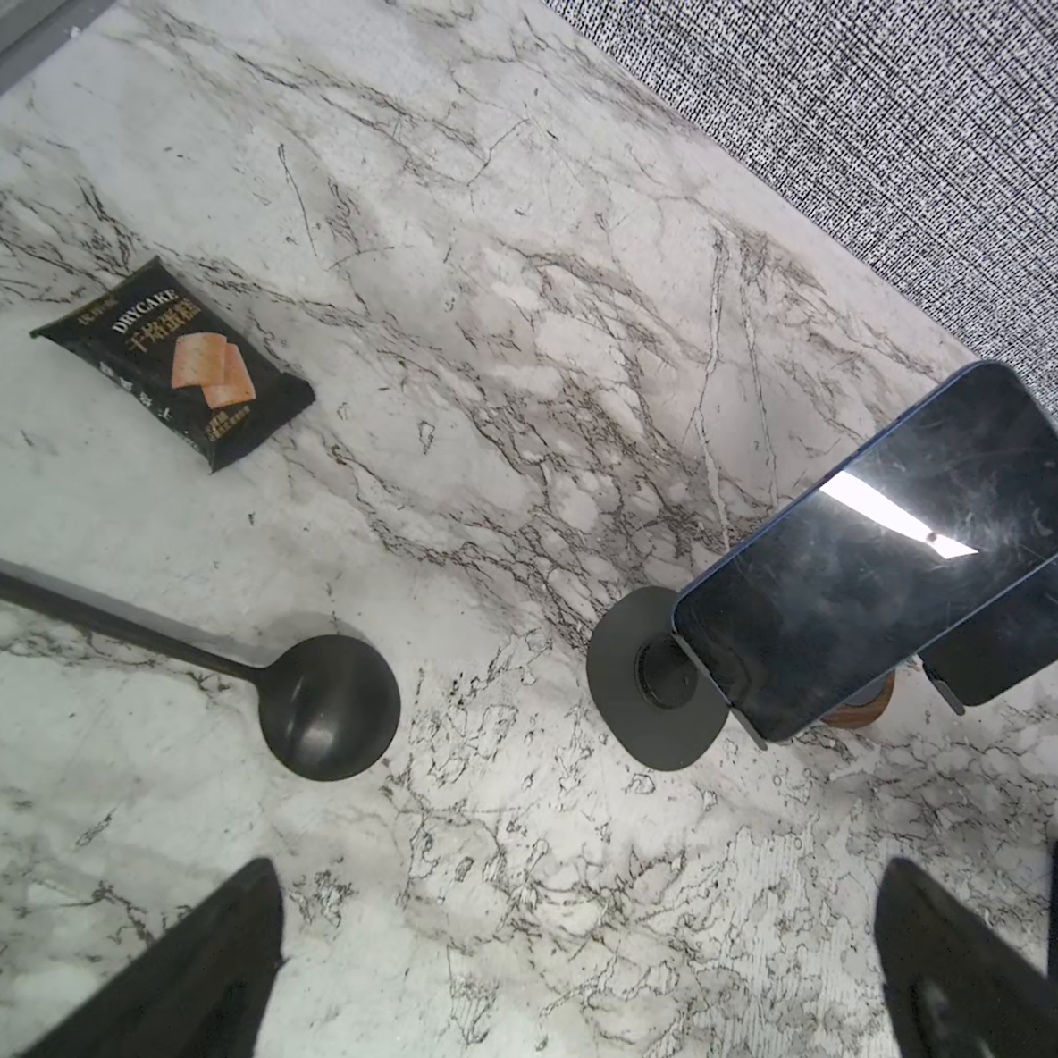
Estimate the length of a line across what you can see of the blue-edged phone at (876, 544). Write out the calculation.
True size ≈ 6.8 cm
Edge pixels: (826, 476), (942, 634)
Apparent size = √((942 - 826)² + (634 - 476)²) = 196 px
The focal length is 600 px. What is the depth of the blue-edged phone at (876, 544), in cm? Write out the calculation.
Depth = focal length · true size / apparent size = 600 · 6.8 / 196 = 20.8 cm
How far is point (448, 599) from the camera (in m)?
0.262
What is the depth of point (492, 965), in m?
0.229
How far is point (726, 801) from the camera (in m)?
0.294
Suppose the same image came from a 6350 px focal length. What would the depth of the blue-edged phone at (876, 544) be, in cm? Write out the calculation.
Depth = focal length · true size / apparent size = 6350 · 6.8 / 196 = 220.3 cm
